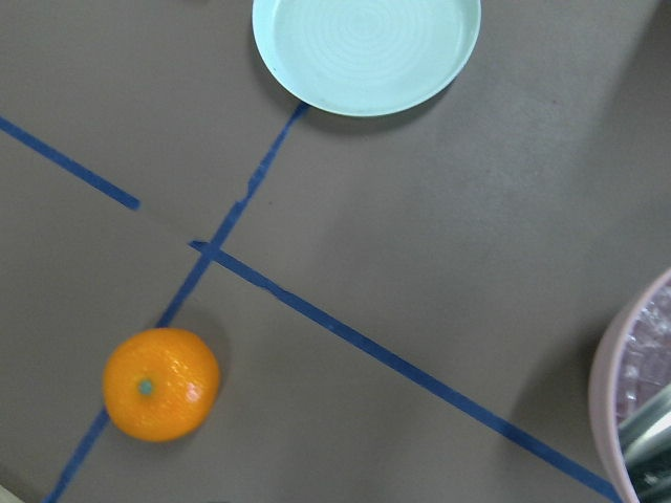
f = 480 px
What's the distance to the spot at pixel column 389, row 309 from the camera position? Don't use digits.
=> Thirty-six centimetres.
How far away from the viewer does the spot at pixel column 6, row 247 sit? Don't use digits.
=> Forty centimetres.
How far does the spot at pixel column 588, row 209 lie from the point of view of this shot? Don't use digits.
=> Thirty-seven centimetres.
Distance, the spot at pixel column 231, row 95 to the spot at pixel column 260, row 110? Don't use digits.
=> Three centimetres.
